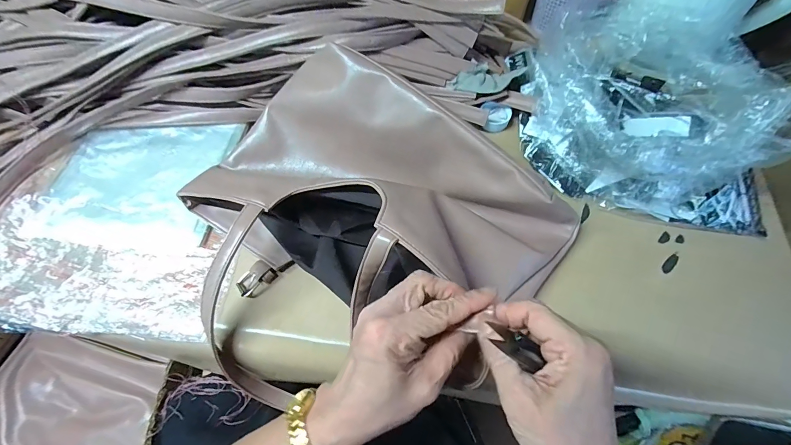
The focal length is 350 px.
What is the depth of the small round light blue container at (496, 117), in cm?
46.8
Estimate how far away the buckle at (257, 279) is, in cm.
38.5
